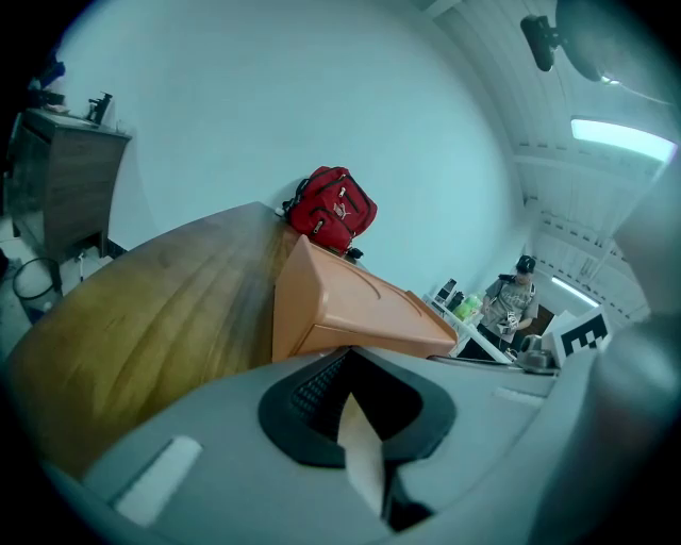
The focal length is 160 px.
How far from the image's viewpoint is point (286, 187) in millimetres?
693

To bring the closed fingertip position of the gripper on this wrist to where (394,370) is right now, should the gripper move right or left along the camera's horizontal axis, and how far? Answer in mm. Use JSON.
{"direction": "right", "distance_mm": 19}

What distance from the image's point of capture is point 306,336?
0.331 feet

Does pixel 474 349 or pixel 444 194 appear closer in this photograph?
pixel 444 194

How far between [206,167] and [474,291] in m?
2.739

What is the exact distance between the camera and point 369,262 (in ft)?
3.396

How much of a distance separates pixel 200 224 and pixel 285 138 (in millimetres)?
647

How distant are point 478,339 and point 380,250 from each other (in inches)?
38.24

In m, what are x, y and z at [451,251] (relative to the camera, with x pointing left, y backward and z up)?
(-0.968, -1.267, 0.178)

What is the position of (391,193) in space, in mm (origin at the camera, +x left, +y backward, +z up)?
(-282, -867, 461)

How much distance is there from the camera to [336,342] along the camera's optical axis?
0.348 ft

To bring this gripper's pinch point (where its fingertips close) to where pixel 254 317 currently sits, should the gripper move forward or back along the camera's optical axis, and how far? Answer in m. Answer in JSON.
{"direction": "forward", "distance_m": 0.035}

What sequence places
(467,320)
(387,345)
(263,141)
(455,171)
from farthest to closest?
(467,320) > (455,171) > (263,141) > (387,345)

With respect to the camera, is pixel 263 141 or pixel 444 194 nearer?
pixel 263 141

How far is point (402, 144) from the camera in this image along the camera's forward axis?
0.743 meters

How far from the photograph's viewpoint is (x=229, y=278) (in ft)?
0.544

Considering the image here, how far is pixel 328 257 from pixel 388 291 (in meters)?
0.105

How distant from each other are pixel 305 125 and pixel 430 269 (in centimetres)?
132.4

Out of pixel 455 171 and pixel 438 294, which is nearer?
pixel 455 171

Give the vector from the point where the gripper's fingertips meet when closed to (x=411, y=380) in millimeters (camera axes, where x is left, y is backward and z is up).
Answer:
(-24, 46, 2)

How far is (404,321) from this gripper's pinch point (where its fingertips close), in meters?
0.070

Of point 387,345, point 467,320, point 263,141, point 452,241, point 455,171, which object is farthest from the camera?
point 452,241

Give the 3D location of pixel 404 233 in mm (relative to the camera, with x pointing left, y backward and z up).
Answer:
(-416, -1024, 256)

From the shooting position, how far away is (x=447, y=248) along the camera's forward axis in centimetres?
123.1

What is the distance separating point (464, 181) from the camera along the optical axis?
3.210ft

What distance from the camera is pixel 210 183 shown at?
1.828 ft

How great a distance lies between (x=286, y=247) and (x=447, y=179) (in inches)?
47.16
